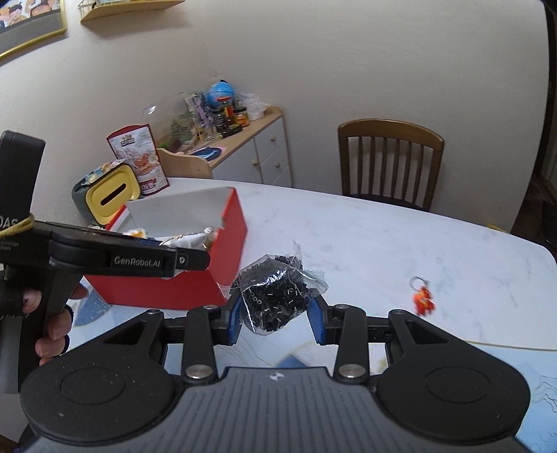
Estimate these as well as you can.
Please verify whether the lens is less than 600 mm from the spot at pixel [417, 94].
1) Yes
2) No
2
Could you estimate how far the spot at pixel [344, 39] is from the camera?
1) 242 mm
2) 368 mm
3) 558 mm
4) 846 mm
4
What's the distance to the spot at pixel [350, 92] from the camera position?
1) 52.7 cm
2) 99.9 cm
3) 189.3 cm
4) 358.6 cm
2
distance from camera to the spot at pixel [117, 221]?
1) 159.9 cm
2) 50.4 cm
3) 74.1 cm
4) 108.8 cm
2
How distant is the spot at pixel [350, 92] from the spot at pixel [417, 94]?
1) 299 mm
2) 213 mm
1
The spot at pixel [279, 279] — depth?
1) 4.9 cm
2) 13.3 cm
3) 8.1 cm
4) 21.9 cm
2
